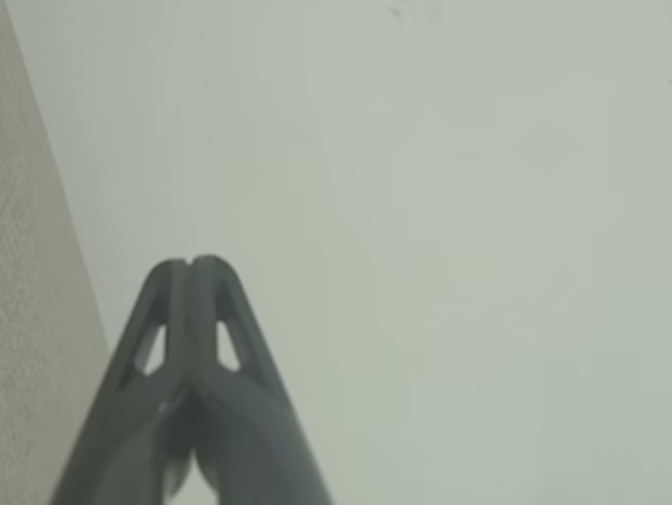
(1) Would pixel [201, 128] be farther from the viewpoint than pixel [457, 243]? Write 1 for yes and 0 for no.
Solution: 0
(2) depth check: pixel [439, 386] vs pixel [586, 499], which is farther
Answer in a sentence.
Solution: Pixel [586, 499] is farther.
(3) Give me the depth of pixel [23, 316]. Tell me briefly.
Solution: Looks like 34 cm.
